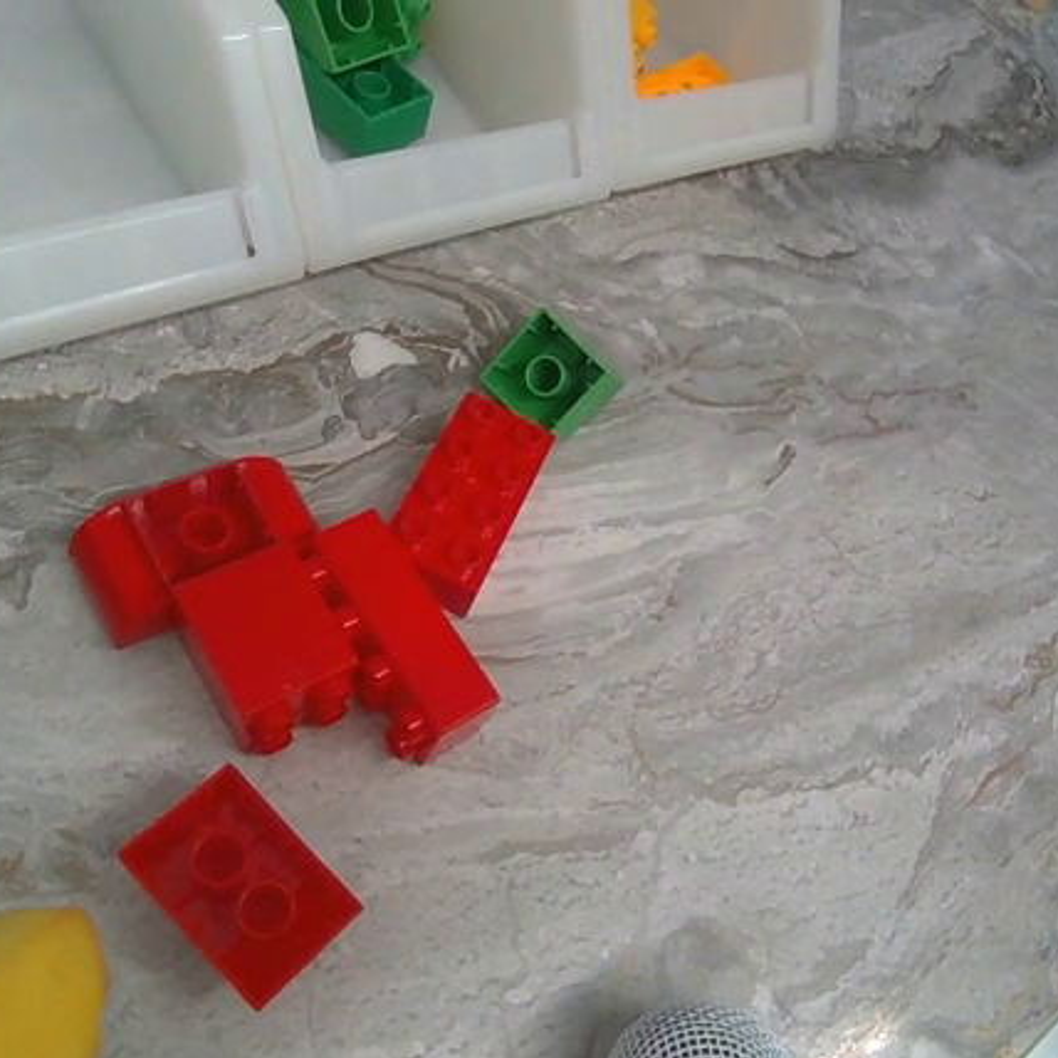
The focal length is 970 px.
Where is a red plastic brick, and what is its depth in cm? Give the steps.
Location: (221, 863)
Edges: (173, 808), (311, 960)
Span in the image = √((311 - 173)² + (960 - 808)²) = 205 px
Real span ≈ 4.7 cm
Distance = focal length × real span / span in the image = 970 × 4.7 / 205 = 22.2 cm
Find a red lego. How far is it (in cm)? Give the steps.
Location: (423, 678)
Edges: (320, 532), (454, 737)
Span in the image = √((454 - 320)² + (737 - 532)²) = 245 px
Real span ≈ 6.5 cm
Distance = focal length × real span / span in the image = 970 × 6.5 / 245 = 25.7 cm
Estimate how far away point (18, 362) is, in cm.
28.3
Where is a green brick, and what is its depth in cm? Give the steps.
Location: (550, 376)
Edges: (513, 343), (592, 418)
Span in the image = √((592 - 513)² + (418 - 343)²) = 109 px
Real span ≈ 3.6 cm
Distance = focal length × real span / span in the image = 970 × 3.6 / 109 = 32.0 cm
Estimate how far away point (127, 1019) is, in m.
0.223
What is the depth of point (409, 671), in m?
0.246
